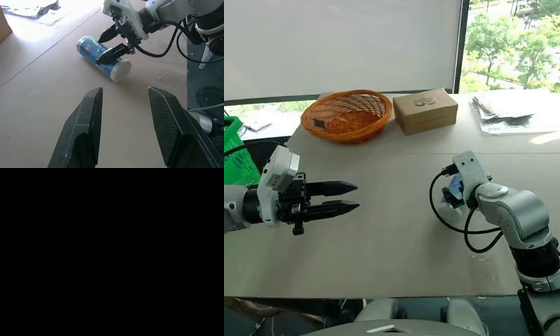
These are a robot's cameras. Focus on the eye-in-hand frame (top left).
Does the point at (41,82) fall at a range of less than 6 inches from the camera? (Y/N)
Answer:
N.
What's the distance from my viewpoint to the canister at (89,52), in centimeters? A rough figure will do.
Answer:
33 centimeters.
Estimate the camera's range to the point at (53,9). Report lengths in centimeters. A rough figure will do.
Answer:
55 centimeters.
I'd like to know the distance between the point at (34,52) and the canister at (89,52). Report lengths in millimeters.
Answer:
156 millimeters.
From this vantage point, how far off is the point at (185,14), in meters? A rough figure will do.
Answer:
0.23 meters.
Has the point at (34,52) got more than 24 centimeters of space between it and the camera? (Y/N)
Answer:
Y.
